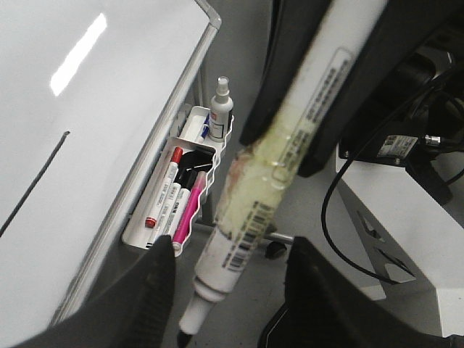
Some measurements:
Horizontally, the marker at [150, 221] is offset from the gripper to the left.
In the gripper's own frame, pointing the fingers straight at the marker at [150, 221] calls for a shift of 4.4 inches to the left and 7.5 inches down.
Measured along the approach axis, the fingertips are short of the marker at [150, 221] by 13.9 inches.
